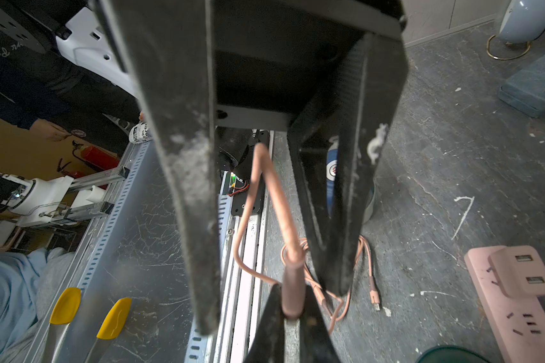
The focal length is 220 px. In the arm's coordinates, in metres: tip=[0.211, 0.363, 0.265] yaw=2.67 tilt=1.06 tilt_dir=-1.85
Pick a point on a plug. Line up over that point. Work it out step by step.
Plug: at (376, 302)
Going straight down, the gripper lands at: (355, 311)
Error right in the image ≈ 0.029 m
Error up in the image ≈ 0.009 m
Image right, in the arm's axes = (cos(yaw), sin(yaw)) = (cos(2.67), sin(2.67)) = (-0.891, 0.454)
Image up, in the arm's axes = (-sin(yaw), cos(yaw)) = (-0.454, -0.891)
Move = error right × image right + error up × image up = 0.029 × (-0.891, 0.454) + 0.009 × (-0.454, -0.891) = (-0.030, 0.005) m
Goal = tip + move = (0.211, 0.363) + (-0.030, 0.005) = (0.181, 0.368) m
Distance to move = √((-0.030)² + 0.005²) = 0.030 m
Lined up already (within 0.02 m)? 0.030 ≥ 0.02, so no
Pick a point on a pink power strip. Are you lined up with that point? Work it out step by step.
Pink power strip: at (529, 343)
Going straight down, the gripper lands at: (355, 311)
Error right in the image ≈ 0.167 m
Error up in the image ≈ -0.026 m
Image right, in the arm's axes = (cos(yaw), sin(yaw)) = (cos(2.67), sin(2.67)) = (-0.891, 0.454)
Image up, in the arm's axes = (-sin(yaw), cos(yaw)) = (-0.454, -0.891)
Move = error right × image right + error up × image up = 0.167 × (-0.891, 0.454) + (-0.026) × (-0.454, -0.891) = (-0.137, 0.099) m
Goal = tip + move = (0.211, 0.363) + (-0.137, 0.099) = (0.074, 0.462) m
Distance to move = √((-0.137)² + 0.099²) = 0.169 m
Lined up (within 0.02 m)? 0.169 ≥ 0.02, so no
